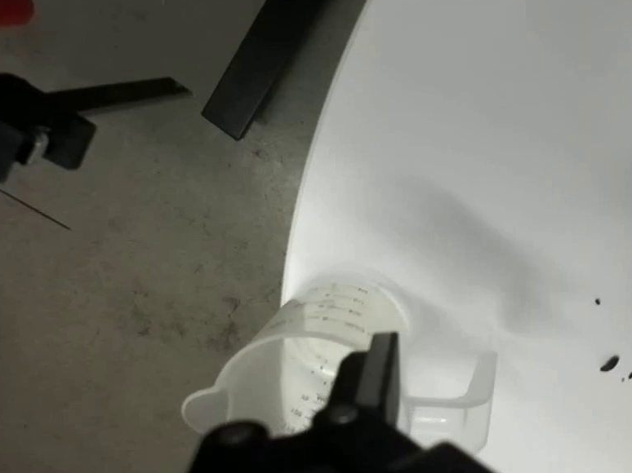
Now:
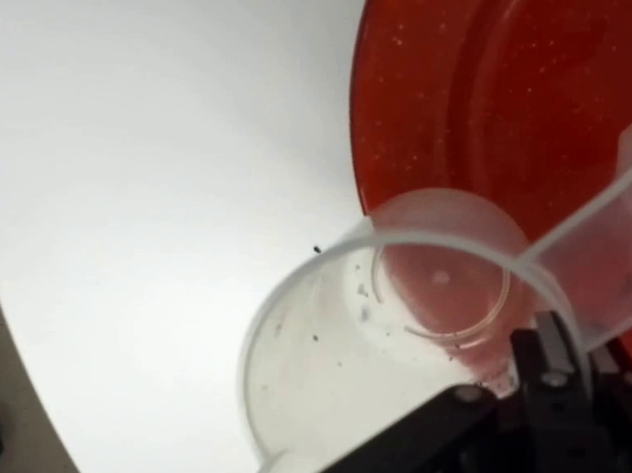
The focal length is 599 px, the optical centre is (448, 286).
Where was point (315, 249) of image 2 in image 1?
[590, 303]
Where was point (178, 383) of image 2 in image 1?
[418, 392]
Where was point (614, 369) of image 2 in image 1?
on the gripper
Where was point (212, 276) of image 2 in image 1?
[492, 308]
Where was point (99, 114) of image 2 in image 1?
[455, 159]
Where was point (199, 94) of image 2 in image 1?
[550, 162]
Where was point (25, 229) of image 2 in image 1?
[340, 237]
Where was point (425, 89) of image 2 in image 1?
out of view
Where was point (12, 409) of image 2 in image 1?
out of view
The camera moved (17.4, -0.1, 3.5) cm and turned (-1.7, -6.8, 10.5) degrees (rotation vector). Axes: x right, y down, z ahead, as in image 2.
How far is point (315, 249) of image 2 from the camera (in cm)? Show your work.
In image 1: (590, 303)
Lens distortion: small
Corrected for the turn = (590, 303) rotated by (1.7, 6.8, -10.5) degrees = (666, 252)
Parallax in x = 666 − 315 = 351 px
Pixels from centre = 666 − 448 = 218 px
Depth = (focal length × move right − pixels from centre × move ahead) ÷ parallax = (599 × 17.4 − 218 × 3.5) ÷ 351 = (10422.6 − 763) ÷ 351 = 9659.6 ÷ 351 = 27.5 cm
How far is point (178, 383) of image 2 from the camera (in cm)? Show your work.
In image 1: (418, 392)
Lens distortion: small
Corrected for the turn = (418, 392) rotated by (1.7, 6.8, -10.5) degrees = (507, 371)
Parallax in x = 507 − 178 = 329 px
Pixels from centre = 507 − 448 = 59 px
Depth = (focal length × move right − pixels from centre × move ahead) ÷ parallax = (599 × 17.4 − 59 × 3.5) ÷ 329 = (10422.6 − 206.5) ÷ 329 = 10216.1 ÷ 329 = 31.1 cm
